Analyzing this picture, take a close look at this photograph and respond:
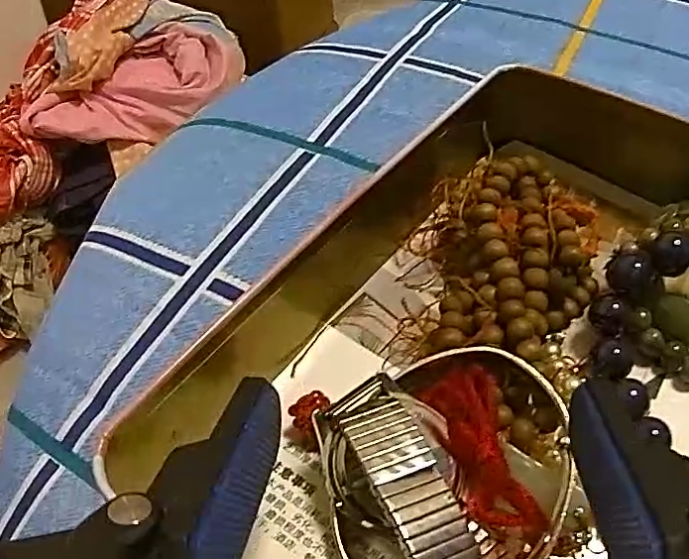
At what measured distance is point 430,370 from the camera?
0.157m

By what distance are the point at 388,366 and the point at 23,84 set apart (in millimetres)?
1130

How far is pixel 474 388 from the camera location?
15.5 cm

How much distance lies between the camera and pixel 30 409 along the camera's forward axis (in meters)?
0.181

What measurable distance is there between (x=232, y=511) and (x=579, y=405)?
66mm

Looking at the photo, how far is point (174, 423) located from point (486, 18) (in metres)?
0.277

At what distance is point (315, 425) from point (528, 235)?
84 millimetres

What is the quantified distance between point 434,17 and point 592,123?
14.8cm

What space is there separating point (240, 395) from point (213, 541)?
3.5 cm

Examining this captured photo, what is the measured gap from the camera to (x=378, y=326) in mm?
191

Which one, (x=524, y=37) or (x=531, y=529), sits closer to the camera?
(x=531, y=529)

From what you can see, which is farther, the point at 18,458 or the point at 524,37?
the point at 524,37

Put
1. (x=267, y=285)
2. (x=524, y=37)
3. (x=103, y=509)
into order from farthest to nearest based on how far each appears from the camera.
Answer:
(x=524, y=37) → (x=267, y=285) → (x=103, y=509)

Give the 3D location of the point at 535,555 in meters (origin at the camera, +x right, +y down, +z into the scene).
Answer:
(0.044, 0.068, 0.132)

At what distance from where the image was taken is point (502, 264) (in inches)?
6.83

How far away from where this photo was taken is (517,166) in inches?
7.65

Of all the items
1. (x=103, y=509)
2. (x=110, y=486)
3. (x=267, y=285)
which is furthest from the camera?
(x=267, y=285)

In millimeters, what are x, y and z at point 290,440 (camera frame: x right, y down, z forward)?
(-15, 45, 166)

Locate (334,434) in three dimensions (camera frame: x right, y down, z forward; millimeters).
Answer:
(-3, 38, 147)

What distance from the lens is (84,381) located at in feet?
0.610

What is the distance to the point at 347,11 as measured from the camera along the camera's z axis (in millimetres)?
1679

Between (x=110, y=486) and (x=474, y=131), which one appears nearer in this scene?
(x=110, y=486)

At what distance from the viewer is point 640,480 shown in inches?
3.16
